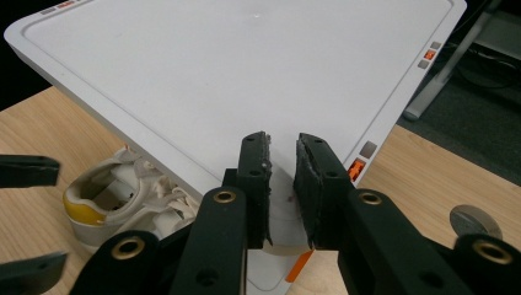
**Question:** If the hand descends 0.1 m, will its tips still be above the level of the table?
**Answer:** Yes

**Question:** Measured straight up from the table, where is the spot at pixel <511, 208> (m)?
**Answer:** 0.000 m

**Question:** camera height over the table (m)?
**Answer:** 0.268 m

